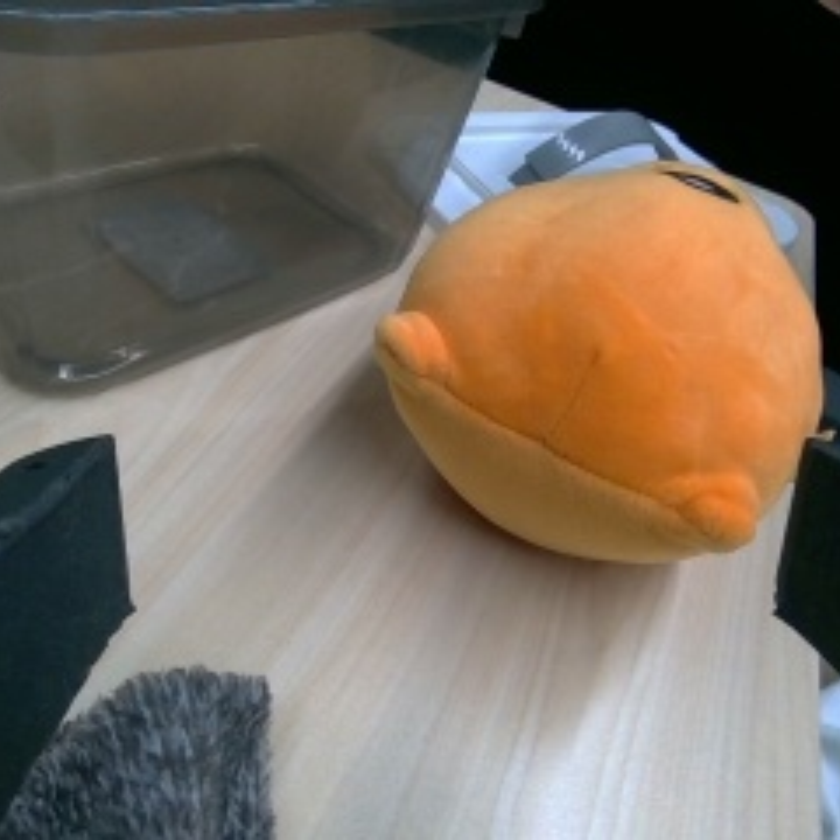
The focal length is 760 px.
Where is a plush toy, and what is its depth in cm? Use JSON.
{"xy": [614, 358], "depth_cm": 18.9}
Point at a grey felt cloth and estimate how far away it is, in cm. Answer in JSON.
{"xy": [152, 764], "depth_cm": 15.0}
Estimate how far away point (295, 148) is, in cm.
24.6
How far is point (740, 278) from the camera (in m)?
0.201
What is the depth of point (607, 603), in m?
0.241
